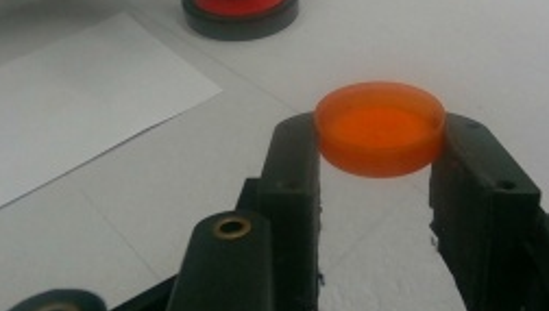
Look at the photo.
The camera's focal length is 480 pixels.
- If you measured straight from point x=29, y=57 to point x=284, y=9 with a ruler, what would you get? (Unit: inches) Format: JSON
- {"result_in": 5.5}
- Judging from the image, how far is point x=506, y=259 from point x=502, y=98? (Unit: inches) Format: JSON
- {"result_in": 6.6}
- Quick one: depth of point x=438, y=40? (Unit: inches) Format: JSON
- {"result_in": 9.9}
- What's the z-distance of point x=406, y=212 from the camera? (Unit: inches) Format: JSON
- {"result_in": 6.9}
